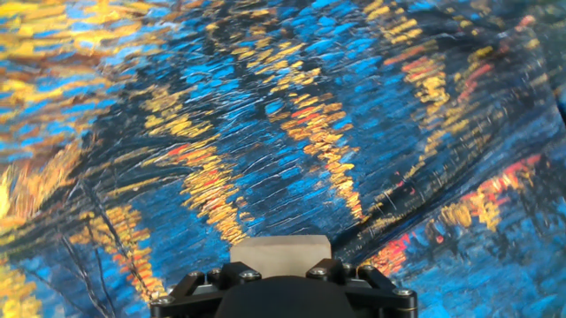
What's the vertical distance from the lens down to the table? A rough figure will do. 46 cm
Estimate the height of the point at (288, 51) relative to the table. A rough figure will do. 0 cm
